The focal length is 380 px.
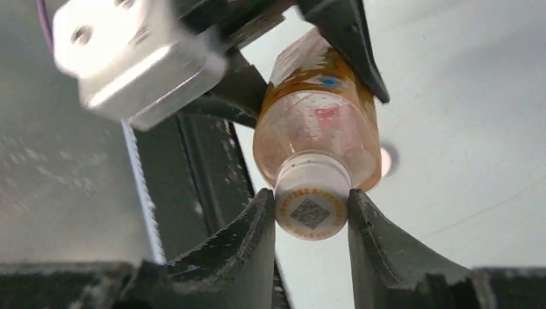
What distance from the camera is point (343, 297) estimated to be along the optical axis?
0.41 metres

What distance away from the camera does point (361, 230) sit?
99 mm

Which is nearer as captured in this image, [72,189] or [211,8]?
[211,8]

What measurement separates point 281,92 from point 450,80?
0.33 meters

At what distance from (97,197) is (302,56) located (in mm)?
375

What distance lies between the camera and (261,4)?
156mm

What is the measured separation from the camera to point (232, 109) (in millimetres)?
216

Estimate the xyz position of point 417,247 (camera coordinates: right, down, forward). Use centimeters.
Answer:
(3.3, 2.2, 8.4)

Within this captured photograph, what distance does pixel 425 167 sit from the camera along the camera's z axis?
1.354ft

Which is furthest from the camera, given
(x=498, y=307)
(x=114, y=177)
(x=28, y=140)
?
(x=28, y=140)

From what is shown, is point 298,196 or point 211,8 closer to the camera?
point 211,8

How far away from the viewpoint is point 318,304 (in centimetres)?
41.1

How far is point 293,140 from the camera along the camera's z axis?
166 mm

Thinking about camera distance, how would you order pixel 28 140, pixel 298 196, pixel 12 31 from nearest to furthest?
1. pixel 298 196
2. pixel 28 140
3. pixel 12 31

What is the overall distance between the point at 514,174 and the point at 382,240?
385mm

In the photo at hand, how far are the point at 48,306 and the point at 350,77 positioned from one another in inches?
7.13

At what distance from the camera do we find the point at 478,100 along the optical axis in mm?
413

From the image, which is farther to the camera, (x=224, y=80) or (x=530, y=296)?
(x=224, y=80)

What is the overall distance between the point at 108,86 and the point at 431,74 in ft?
1.31

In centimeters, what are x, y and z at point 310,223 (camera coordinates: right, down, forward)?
(1.5, 2.6, 14.4)

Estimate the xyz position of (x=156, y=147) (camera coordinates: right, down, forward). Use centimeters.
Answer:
(-14.1, -0.9, 48.3)

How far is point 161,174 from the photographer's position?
47.5cm

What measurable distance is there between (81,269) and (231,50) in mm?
201
